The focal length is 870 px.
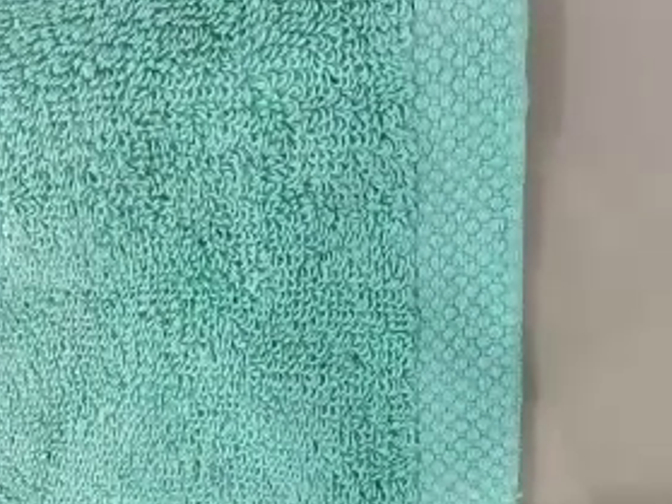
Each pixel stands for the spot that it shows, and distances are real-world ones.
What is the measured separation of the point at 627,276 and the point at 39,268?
0.326 ft

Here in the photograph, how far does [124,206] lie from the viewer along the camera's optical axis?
143mm

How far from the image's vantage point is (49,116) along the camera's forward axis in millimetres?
143

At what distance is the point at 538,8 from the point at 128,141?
0.223 feet

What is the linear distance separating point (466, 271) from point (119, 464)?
0.07 meters

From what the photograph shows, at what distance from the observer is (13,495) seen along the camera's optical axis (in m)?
0.16

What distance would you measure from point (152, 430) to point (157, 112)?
0.06 meters

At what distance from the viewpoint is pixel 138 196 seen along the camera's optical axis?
142 mm

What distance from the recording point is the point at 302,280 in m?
0.14

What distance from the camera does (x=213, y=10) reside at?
13.4cm

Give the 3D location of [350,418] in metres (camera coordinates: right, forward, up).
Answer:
(0.002, 0.142, -0.027)

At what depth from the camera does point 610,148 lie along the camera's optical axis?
0.13 metres

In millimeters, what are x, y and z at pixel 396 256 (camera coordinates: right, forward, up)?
(9, 138, -1)

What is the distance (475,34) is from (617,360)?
56 millimetres

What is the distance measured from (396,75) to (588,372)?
5.6 centimetres

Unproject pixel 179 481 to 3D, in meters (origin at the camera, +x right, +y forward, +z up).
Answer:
(-0.029, 0.152, -0.040)

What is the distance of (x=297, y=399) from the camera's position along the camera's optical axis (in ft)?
0.47

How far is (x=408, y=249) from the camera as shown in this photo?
137mm
